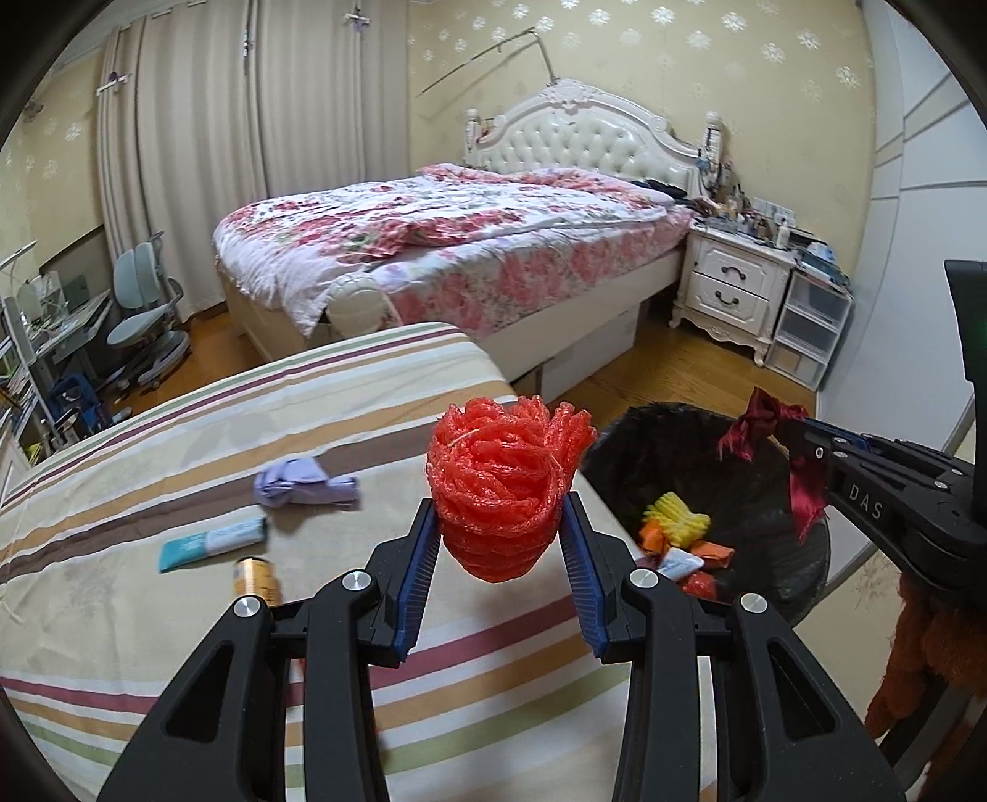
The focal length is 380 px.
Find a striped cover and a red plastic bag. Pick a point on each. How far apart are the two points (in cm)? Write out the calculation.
Striped cover: pixel (501, 706), depth ≈ 12.7 cm
Red plastic bag: pixel (498, 469), depth ≈ 11.1 cm
Difference in the image plane ≈ 10.9 cm
Depth difference = 12.7 − 11.1 = 1.6 cm
Total distance = √(difference in the image plane² + depth difference²) = √(10.9² + 1.6²) = 11.0 cm
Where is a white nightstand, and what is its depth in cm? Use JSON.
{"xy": [735, 279], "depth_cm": 140.5}
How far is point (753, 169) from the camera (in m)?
1.346
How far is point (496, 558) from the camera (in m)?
0.110
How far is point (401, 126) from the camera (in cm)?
242.7
